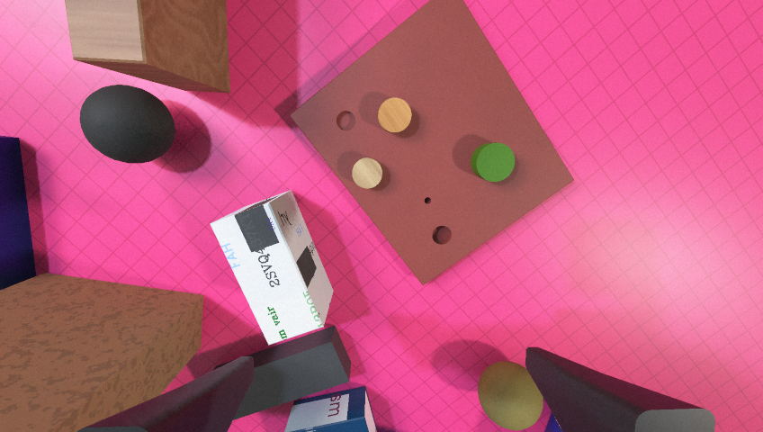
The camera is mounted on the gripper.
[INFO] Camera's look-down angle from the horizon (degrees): 77
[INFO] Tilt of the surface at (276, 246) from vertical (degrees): 90
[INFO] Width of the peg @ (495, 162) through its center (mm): 21
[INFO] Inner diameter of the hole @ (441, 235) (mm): 12
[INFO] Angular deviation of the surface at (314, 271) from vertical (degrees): 0
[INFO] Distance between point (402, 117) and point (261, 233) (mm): 94
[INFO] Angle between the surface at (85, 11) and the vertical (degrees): 90
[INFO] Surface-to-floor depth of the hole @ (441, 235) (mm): 8
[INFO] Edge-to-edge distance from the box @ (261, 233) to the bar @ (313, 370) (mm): 24
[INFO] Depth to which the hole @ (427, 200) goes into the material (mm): 5
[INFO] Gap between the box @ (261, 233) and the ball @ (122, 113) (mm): 47
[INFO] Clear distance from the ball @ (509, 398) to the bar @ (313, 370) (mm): 85
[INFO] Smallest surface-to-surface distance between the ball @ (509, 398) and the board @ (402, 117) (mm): 73
